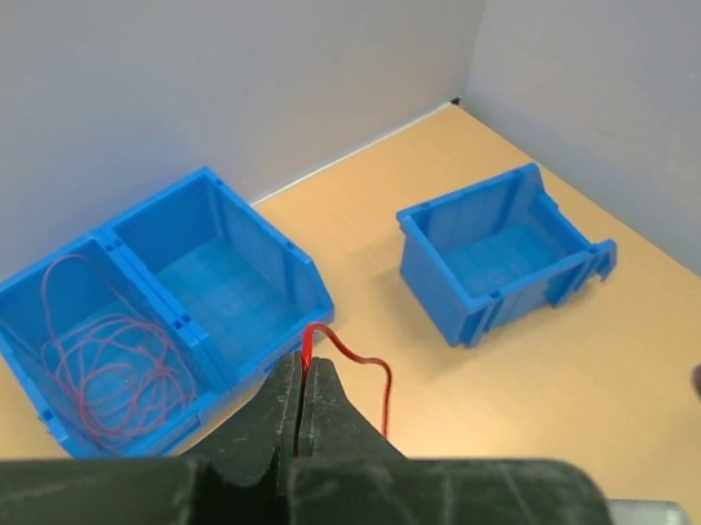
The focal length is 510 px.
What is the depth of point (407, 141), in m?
0.829
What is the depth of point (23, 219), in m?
0.542
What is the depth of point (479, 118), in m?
0.897
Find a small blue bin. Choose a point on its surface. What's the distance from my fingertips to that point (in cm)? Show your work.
Where the fingertips would meet: at (307, 365), depth ≈ 14.9 cm
Small blue bin: at (495, 254), depth ≈ 69.9 cm
Forward = object depth - fingertip depth = 69.9 - 14.9 = 55.0 cm
Right of the fingertips ≈ 23.8 cm
Down from the fingertips ≈ -9.3 cm
Total distance = √(forward² + right² + down²) = √(55.0² + 23.8² + (-9.3)²) = 60.6 cm
